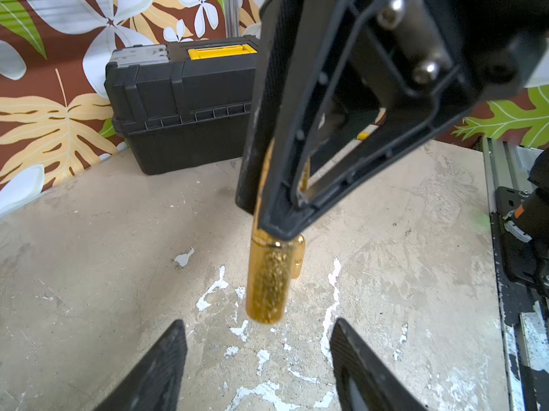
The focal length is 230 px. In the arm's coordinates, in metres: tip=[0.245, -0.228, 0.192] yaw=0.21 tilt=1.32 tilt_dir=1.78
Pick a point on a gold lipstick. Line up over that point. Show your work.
Gold lipstick: pixel (268, 284)
Going straight down, the gripper lands at: (262, 331)
Offset right in the image ≈ 0.003 m
Offset up in the image ≈ 0.010 m
Image right, in the arm's axes = (cos(yaw), sin(yaw)) = (cos(0.21), sin(0.21)) = (0.978, 0.208)
Image up, in the arm's axes = (-sin(yaw), cos(yaw)) = (-0.208, 0.978)
Move = offset right × image right + offset up × image up = 0.003 × (0.978, 0.208) + 0.010 × (-0.208, 0.978) = (0.001, 0.010) m
Goal = tip + move = (0.245, -0.228) + (0.001, 0.010) = (0.246, -0.218) m
Length of the move = √(0.001² + 0.010²) = 0.010 m
Lined up to begin with (within 0.02 m)? 0.010 < 0.02, so yes
